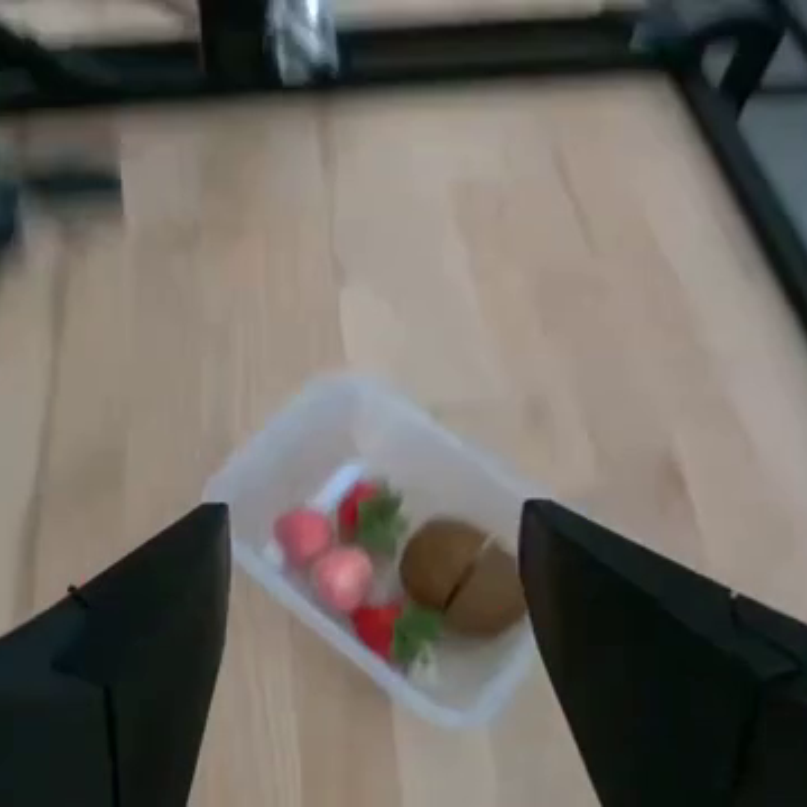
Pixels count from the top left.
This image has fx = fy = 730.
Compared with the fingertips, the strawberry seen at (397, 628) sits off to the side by 34 mm to the right.
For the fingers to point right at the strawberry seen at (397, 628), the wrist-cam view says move down.
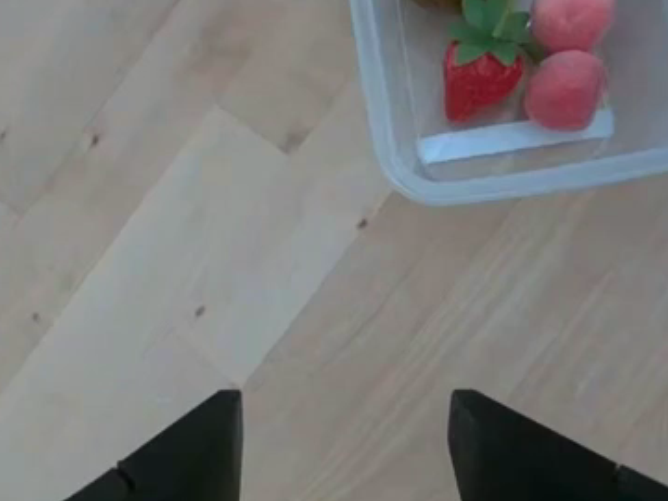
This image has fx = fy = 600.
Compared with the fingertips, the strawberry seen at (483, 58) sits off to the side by 62 mm to the right.
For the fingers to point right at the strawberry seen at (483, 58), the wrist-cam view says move up.
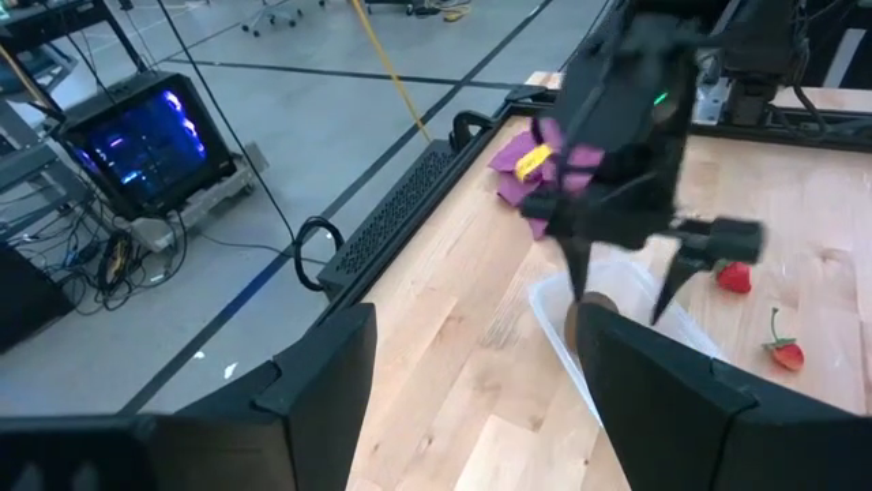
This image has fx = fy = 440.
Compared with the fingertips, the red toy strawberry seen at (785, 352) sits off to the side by 303 mm to the right.
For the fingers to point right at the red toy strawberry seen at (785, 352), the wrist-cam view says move down.
